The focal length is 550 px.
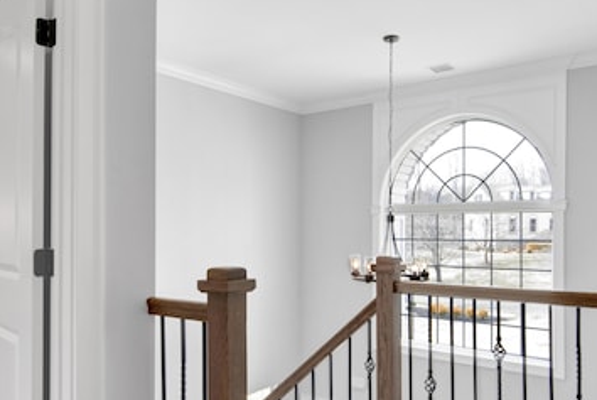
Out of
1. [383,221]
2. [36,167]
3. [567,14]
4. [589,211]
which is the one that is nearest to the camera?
[36,167]

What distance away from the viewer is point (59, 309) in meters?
1.69

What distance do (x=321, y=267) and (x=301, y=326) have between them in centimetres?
72

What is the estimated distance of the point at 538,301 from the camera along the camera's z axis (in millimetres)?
2167

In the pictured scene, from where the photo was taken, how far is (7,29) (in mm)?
2051

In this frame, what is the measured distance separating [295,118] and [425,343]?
2.84 m

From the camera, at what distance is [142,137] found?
6.21 ft

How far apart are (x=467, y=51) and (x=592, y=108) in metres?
1.14

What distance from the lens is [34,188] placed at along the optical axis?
1759 millimetres

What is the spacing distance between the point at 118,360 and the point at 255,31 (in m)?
3.01

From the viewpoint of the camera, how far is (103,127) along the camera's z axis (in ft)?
5.78

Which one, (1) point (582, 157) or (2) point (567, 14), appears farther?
(1) point (582, 157)

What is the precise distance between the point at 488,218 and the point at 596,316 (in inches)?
51.5

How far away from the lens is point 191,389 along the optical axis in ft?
16.2

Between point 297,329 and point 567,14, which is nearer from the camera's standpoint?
point 567,14

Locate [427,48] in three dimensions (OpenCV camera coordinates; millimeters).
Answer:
(1028, -1197, 4523)

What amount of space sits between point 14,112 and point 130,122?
1.46 ft

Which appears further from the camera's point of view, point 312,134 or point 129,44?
point 312,134

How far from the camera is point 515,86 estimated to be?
16.4 feet

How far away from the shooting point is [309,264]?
6.19 meters

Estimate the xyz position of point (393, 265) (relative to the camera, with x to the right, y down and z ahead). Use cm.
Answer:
(45, 32, 260)

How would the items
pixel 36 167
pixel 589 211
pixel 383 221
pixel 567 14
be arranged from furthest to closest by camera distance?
pixel 383 221
pixel 589 211
pixel 567 14
pixel 36 167

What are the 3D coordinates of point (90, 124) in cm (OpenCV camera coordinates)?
(-65, -23, 173)
